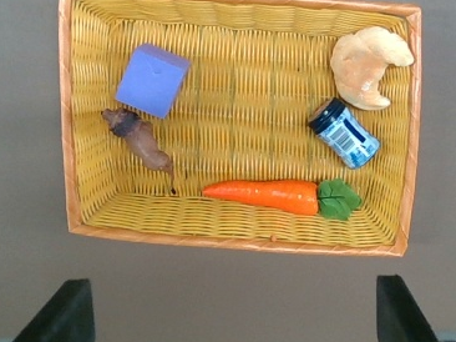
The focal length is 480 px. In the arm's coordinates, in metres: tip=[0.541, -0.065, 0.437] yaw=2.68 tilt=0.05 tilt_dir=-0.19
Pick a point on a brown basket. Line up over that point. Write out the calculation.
Brown basket: pixel (258, 50)
Where the gripper would land: (272, 112)
Gap right in the image ≈ -0.015 m
Gap up in the image ≈ 0.074 m
Image right, in the arm's axes = (cos(yaw), sin(yaw)) = (cos(2.68), sin(2.68)) = (-0.895, 0.445)
Image up, in the arm's axes = (-sin(yaw), cos(yaw)) = (-0.445, -0.895)
Move = gap right × image right + gap up × image up = -0.015 × (-0.895, 0.445) + 0.074 × (-0.445, -0.895) = (-0.020, -0.073) m
Target = tip + move = (0.541, -0.065) + (-0.020, -0.073) = (0.521, -0.138) m
Length of the move = √((-0.020)² + (-0.073)²) = 0.076 m
Already lined up (within 0.02 m)? 0.076 ≥ 0.02, so no
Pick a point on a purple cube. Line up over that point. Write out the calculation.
Purple cube: pixel (156, 71)
Where the gripper would land: (272, 112)
Gap right in the image ≈ -0.124 m
Gap up in the image ≈ 0.053 m
Image right, in the arm's axes = (cos(yaw), sin(yaw)) = (cos(2.68), sin(2.68)) = (-0.895, 0.445)
Image up, in the arm's axes = (-sin(yaw), cos(yaw)) = (-0.445, -0.895)
Move = gap right × image right + gap up × image up = -0.124 × (-0.895, 0.445) + 0.053 × (-0.445, -0.895) = (0.087, -0.103) m
Target = tip + move = (0.541, -0.065) + (0.087, -0.103) = (0.628, -0.168) m
Length of the move = √(0.087² + (-0.103)²) = 0.135 m
Already lined up (within 0.02 m)? 0.135 ≥ 0.02, so no
